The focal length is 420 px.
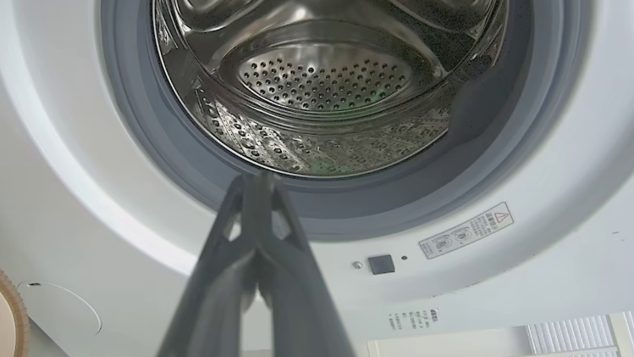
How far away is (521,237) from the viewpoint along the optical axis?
1.286 ft

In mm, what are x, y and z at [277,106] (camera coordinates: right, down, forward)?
(-74, -132, 765)

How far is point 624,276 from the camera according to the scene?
39.6 centimetres

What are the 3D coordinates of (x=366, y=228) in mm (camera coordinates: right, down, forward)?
(45, 46, 400)

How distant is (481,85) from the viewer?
0.372 m

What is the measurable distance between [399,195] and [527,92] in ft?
0.445

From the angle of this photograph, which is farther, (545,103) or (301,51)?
(301,51)

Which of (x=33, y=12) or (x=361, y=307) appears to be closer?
(x=33, y=12)

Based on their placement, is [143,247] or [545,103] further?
[143,247]

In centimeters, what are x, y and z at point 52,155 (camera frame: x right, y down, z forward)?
(-23.9, -2.0, 35.2)

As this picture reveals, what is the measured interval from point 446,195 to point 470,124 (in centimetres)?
6.7

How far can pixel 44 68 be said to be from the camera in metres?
0.320

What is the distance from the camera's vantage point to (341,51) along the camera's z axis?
0.704m

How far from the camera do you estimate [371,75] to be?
73.2 cm

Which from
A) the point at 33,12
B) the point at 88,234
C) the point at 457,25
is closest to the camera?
the point at 33,12

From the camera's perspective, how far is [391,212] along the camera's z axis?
0.391m

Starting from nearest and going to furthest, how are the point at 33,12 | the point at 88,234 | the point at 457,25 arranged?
the point at 33,12
the point at 88,234
the point at 457,25

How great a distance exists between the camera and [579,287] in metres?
0.406

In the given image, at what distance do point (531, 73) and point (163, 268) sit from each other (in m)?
0.367

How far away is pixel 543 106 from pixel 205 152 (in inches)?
11.45

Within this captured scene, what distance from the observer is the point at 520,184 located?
36.5 cm

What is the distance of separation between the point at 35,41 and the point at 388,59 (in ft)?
1.774

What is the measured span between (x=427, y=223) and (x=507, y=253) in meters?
0.074
